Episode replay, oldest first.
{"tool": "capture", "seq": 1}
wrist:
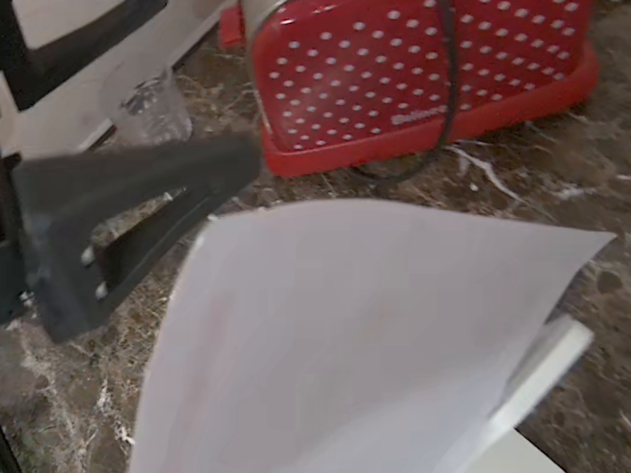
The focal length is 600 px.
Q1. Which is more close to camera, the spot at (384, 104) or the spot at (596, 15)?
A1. spot at (384, 104)

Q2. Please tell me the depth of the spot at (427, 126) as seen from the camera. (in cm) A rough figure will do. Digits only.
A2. 59

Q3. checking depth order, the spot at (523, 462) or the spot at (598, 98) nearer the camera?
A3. spot at (523, 462)

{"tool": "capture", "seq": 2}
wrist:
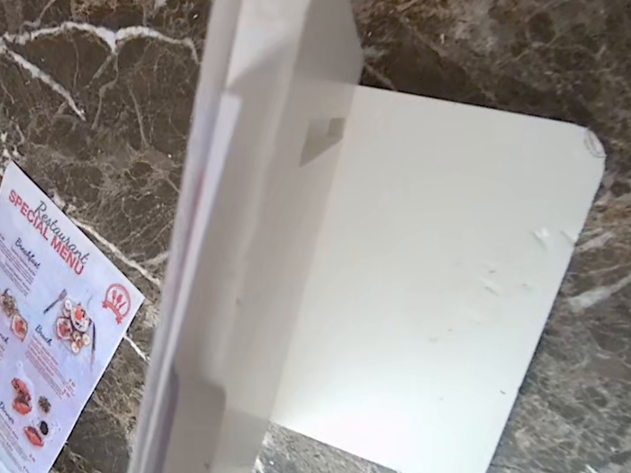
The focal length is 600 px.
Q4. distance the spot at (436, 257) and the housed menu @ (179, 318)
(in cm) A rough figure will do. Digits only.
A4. 20

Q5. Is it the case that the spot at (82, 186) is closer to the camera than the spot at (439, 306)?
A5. No

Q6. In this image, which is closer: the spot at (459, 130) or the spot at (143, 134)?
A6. spot at (459, 130)

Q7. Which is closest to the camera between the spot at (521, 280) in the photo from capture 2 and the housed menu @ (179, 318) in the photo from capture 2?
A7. housed menu @ (179, 318) in the photo from capture 2

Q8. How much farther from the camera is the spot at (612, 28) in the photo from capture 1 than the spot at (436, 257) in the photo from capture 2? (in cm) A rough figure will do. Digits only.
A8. 38

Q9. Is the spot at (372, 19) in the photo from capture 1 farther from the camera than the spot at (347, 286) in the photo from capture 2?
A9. Yes

